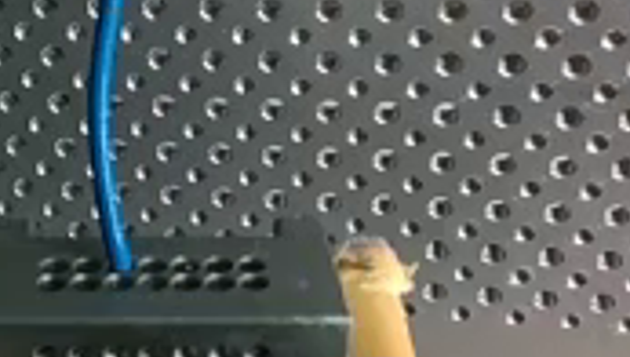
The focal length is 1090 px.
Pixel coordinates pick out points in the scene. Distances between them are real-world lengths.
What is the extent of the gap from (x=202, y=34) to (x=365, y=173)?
81 mm

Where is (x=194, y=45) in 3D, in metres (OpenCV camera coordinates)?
(-0.042, -0.047, 0.383)

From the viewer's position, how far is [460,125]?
39.5 cm

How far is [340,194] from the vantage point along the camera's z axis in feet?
1.364

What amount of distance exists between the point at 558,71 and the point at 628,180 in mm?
51

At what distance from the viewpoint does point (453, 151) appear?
0.401 m

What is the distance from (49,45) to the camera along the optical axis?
15.15 inches

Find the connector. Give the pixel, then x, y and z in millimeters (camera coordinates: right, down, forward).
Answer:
(151, 344), at (-15, 16, 104)

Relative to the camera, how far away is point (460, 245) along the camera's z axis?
424 millimetres

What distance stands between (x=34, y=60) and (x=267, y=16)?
88mm

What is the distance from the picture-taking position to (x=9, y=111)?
40.4cm

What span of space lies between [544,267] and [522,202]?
0.102 ft

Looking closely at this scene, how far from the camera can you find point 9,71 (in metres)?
0.393

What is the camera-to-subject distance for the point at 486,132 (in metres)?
0.396

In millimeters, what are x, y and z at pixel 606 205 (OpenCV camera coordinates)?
(101, 9, 409)
